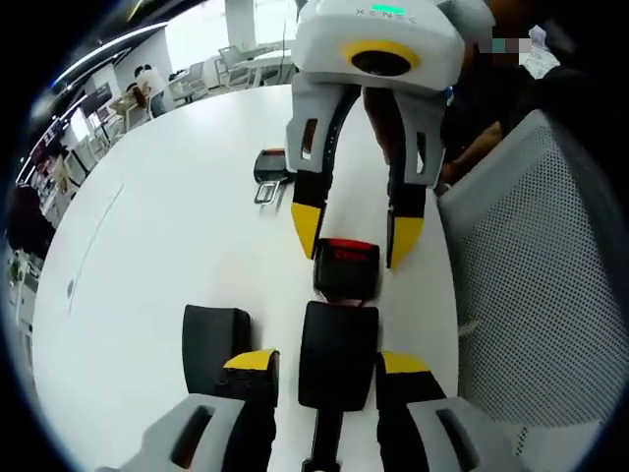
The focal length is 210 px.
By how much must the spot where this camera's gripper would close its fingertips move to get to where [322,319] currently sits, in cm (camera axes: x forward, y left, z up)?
(1.5, 0.5, 1.6)

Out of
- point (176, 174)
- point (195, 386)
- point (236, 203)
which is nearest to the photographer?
point (195, 386)

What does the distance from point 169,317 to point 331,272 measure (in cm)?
16.0

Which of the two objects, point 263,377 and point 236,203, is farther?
point 236,203

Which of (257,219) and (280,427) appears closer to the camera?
(280,427)

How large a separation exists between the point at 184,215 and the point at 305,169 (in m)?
0.17

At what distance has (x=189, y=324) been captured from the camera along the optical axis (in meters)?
0.12

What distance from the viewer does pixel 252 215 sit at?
8.18 inches

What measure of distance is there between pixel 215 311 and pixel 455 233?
26.7cm

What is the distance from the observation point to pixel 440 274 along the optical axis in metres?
0.18

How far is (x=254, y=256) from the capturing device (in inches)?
7.31

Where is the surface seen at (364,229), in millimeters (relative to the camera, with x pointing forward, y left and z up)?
(202, -38, 23)

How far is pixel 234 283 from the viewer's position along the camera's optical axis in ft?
0.56

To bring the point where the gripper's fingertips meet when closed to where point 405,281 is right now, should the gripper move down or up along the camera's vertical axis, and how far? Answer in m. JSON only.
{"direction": "up", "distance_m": 0.033}

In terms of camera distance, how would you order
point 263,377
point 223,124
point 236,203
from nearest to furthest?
point 263,377 → point 236,203 → point 223,124

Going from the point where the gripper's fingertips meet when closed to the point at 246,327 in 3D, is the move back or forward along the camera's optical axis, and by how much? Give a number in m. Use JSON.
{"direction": "forward", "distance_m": 0.028}

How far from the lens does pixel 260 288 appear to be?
0.562 ft

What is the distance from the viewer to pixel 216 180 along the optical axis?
0.23 metres

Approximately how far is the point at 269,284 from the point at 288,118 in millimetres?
307

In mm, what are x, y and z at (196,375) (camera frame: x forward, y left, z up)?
(111, 93, -88)

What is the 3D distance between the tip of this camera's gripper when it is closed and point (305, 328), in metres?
0.02

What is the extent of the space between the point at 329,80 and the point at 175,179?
0.897ft

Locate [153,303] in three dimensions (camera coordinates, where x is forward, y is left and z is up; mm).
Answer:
(156, 175, -51)

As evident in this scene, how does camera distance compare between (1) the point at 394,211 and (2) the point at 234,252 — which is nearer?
(1) the point at 394,211

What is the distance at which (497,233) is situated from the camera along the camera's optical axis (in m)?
0.17

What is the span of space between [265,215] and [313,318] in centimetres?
12.3

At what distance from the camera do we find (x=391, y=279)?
0.18 m
